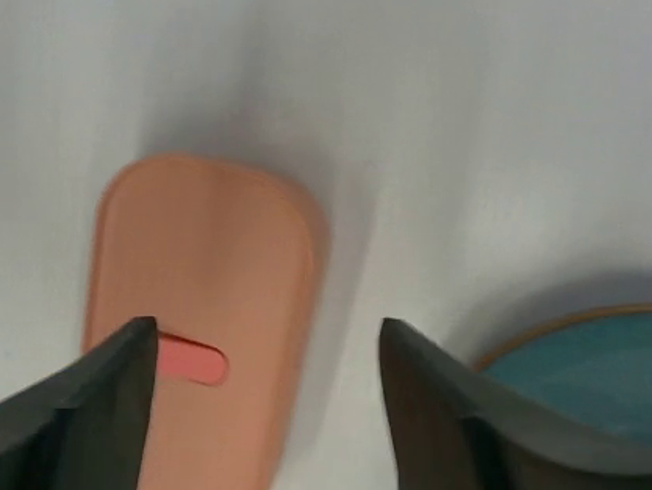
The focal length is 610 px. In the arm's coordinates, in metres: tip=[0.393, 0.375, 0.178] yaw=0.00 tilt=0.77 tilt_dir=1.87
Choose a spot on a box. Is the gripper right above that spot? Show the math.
Box: pixel (221, 263)
Going straight down, the gripper lands at: (360, 249)
Error right in the image ≈ -0.054 m
Error up in the image ≈ -0.001 m
Image right, in the arm's axes = (cos(yaw), sin(yaw)) = (cos(0.00), sin(0.00)) = (1.000, 0.000)
Image up, in the arm's axes = (-sin(yaw), cos(yaw)) = (0.000, 1.000)
Move = error right × image right + error up × image up = -0.054 × (1.000, 0.000) + (-0.001) × (0.000, 1.000) = (-0.054, -0.001) m
New position = tip + move = (0.393, 0.375) + (-0.054, -0.001) = (0.339, 0.374) m
Length of the move = √((-0.054)² + (-0.001)²) = 0.054 m
Lined up (within 0.02 m)? 0.054 ≥ 0.02, so no
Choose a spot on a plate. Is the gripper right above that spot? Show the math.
Plate: pixel (643, 365)
Going straight down, the gripper lands at: (360, 249)
Error right in the image ≈ 0.125 m
Error up in the image ≈ -0.046 m
Image right, in the arm's axes = (cos(yaw), sin(yaw)) = (cos(0.00), sin(0.00)) = (1.000, 0.000)
Image up, in the arm's axes = (-sin(yaw), cos(yaw)) = (0.000, 1.000)
Move = error right × image right + error up × image up = 0.125 × (1.000, 0.000) + (-0.046) × (0.000, 1.000) = (0.125, -0.046) m
New position = tip + move = (0.393, 0.375) + (0.125, -0.046) = (0.518, 0.329) m
Length of the move = √(0.125² + (-0.046)²) = 0.133 m
Lined up (within 0.02 m)? 0.133 ≥ 0.02, so no
